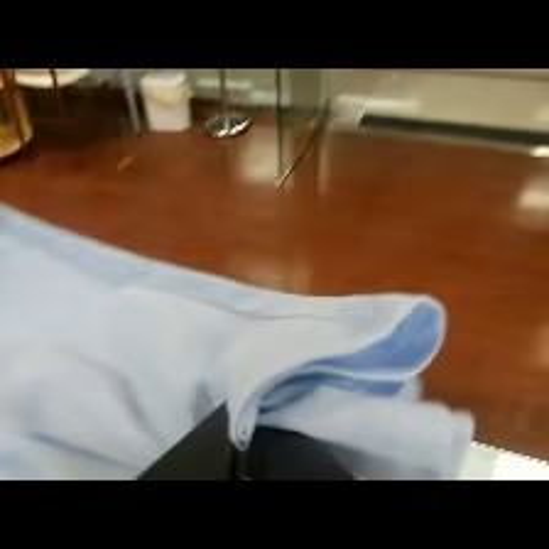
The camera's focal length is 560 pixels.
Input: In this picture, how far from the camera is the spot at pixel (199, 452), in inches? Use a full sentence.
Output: The depth of the spot at pixel (199, 452) is 5.7in.
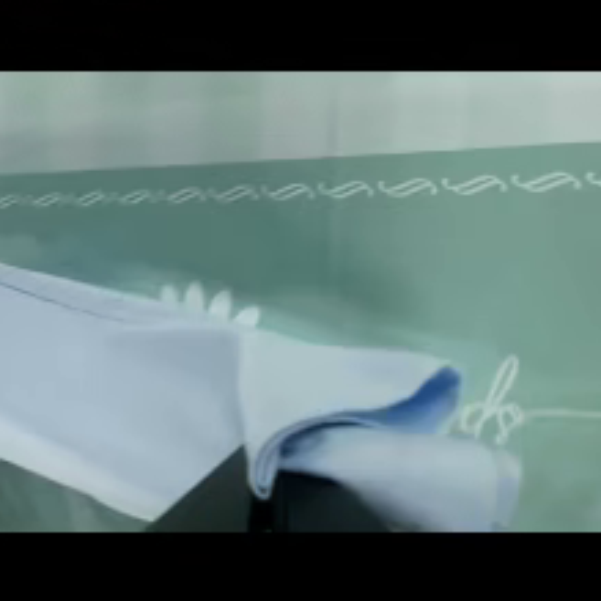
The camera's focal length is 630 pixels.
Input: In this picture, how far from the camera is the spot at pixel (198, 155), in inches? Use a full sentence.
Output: The depth of the spot at pixel (198, 155) is 15.7in.
